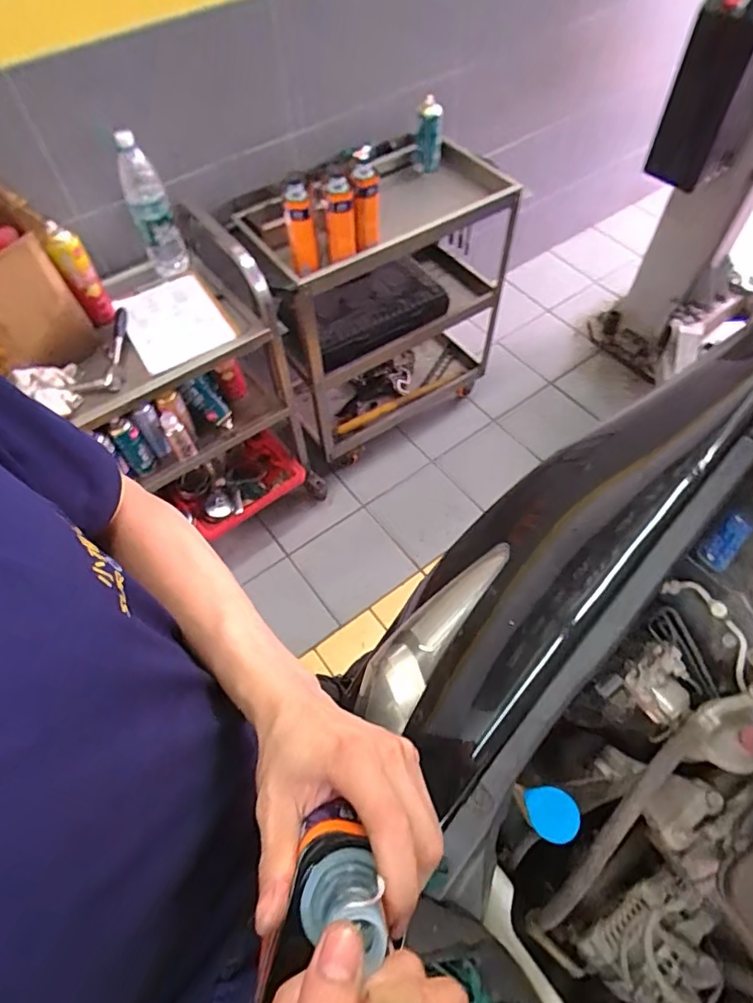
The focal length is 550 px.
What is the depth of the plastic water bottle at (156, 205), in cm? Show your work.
Edges: (120, 129), (178, 276)
Real size ~ 38.2 cm
Apparent size = sqrt((178 - 120)**2 + (276 - 129)**2) = 158 px
Depth = focal length * real size / apparent size = 550 * 38.2 / 158 = 133.0 cm
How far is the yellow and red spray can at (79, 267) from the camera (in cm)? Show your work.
Edges: (45, 220), (112, 323)
Real size ~ 27.5 cm
Apparent size = sqrt((112 - 45)**2 + (323 - 220)**2) = 123 px
Depth = focal length * real size / apparent size = 550 * 27.5 / 123 = 123.0 cm
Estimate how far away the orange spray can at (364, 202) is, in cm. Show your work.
Edges: (363, 164), (371, 248)
Real size ~ 20.1 cm
Apparent size = sqrt((371 - 363)**2 + (248 - 164)**2) = 84 px
Depth = focal length * real size / apparent size = 550 * 20.1 / 84 = 131.6 cm
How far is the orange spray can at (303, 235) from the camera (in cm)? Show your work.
Edges: (293, 182), (306, 276)
Real size ~ 21.8 cm
Apparent size = sqrt((306 - 293)**2 + (276 - 182)**2) = 95 px
Depth = focal length * real size / apparent size = 550 * 21.8 / 95 = 126.2 cm
